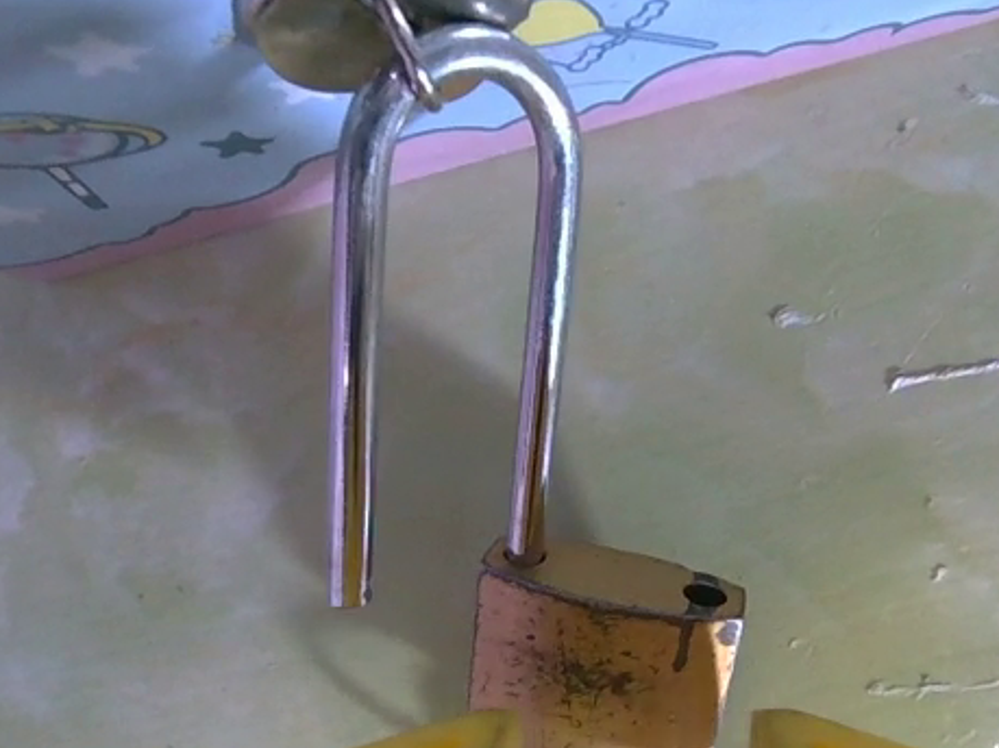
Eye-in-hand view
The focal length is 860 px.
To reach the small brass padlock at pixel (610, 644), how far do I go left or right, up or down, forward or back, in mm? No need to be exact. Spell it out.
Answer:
Two millimetres to the left / seven millimetres up / one millimetre forward
